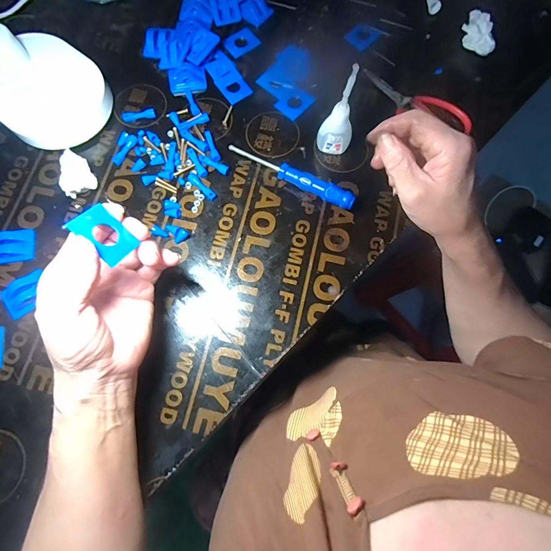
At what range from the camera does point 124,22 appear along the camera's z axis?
16.72 inches

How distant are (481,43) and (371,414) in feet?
1.478

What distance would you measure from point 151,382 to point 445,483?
247mm

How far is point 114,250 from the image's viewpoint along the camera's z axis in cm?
23.6

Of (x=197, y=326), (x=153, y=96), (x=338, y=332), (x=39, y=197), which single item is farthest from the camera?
(x=338, y=332)

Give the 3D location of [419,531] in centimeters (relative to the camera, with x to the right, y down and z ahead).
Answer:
(7.6, 13.5, 16.9)

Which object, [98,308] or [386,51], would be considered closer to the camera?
[98,308]

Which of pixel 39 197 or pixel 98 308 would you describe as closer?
pixel 98 308

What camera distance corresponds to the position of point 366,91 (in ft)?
1.295

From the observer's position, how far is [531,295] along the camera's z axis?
2.167 ft

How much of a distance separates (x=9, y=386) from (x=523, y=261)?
86.0 centimetres

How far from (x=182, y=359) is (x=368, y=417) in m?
0.177

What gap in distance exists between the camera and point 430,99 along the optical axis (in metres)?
0.385

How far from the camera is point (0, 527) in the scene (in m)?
0.275

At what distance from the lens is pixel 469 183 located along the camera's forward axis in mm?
253

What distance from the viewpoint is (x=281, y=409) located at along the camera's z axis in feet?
1.162

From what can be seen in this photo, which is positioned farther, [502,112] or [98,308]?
[502,112]

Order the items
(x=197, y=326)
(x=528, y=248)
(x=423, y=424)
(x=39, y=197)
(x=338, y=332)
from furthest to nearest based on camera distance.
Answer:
1. (x=528, y=248)
2. (x=338, y=332)
3. (x=39, y=197)
4. (x=197, y=326)
5. (x=423, y=424)

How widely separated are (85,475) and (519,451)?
284 millimetres

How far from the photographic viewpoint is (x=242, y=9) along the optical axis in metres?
0.418

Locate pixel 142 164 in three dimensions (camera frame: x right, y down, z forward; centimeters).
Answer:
(-15.0, -12.6, 36.3)

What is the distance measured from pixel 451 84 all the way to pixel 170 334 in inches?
17.75

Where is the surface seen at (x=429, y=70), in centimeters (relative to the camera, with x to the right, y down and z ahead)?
(19.5, -25.9, 40.5)
